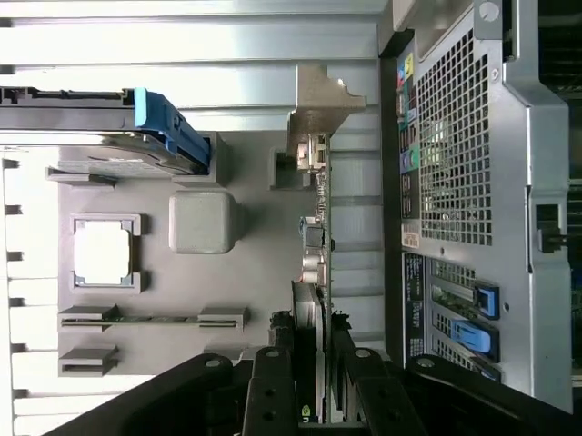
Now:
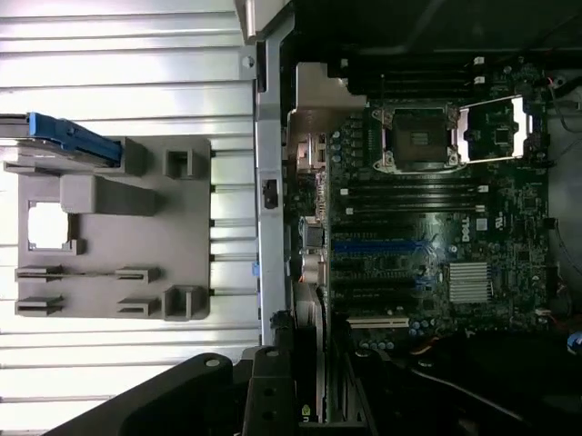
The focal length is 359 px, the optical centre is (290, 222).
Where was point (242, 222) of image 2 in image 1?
[359, 248]
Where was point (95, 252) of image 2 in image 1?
[164, 289]
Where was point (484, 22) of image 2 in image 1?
out of view
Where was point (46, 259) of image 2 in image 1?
[98, 298]
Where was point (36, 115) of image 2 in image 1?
[147, 94]
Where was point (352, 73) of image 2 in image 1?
hidden
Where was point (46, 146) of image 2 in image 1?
[141, 144]
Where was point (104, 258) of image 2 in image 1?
[175, 296]
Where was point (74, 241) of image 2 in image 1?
[136, 273]
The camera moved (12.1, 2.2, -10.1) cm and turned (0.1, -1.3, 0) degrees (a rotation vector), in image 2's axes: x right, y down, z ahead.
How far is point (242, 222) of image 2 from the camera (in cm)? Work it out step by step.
In image 1: (359, 248)
Lens distortion: small
Corrected for the turn = (359, 248) rotated by (-0.1, 1.3, 0) degrees = (367, 249)
Shift in x = 367 - 242 = 125 px
Pixels from centre = 367 - 290 = 77 px
Depth = (focal length × move right - pixels from centre × move ahead) / shift = (359 × 12.1 - 77 × (-10.1)) / 125 = (4343.9 - (-777.7)) / 125 = 5121.6 / 125 = 41.0 cm
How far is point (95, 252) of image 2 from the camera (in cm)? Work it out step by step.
In image 1: (164, 289)
Lens distortion: small
Corrected for the turn = (164, 289) rotated by (-0.1, 1.3, 0) degrees = (173, 289)
Shift in x = 173 - 95 = 78 px
Pixels from centre = 173 - 290 = -117 px
Depth = (focal length × move right - pixels from centre × move ahead) / shift = (359 × 12.1 - (-117) × (-10.1)) / 78 = (4343.9 - 1181.7) / 78 = 3162.2 / 78 = 40.5 cm
